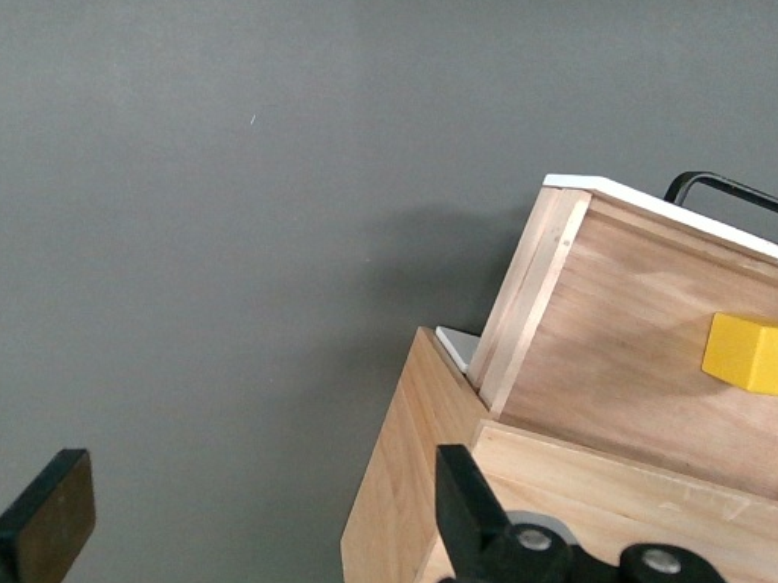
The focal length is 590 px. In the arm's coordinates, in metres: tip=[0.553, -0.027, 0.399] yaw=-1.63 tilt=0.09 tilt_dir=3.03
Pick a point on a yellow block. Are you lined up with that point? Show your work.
Yellow block: pixel (746, 346)
Spot straight below the gripper: (295, 251)
Error right in the image ≈ 0.330 m
Error up in the image ≈ -0.053 m
Image right, in the arm's axes = (cos(yaw), sin(yaw)) = (cos(-1.63), sin(-1.63)) = (-0.059, -0.998)
Image up, in the arm's axes = (-sin(yaw), cos(yaw)) = (0.998, -0.059)
Move = error right * image right + error up * image up = 0.330 * (-0.059, -0.998) + (-0.053) * (0.998, -0.059) = (-0.072, -0.326) m
Target = tip + move = (0.553, -0.027) + (-0.072, -0.326) = (0.481, -0.353) m
Length of the move = sqrt((-0.072)^2 + (-0.326)^2) = 0.334 m
Lined up (within 0.02 m)? 0.334 >= 0.02, so no
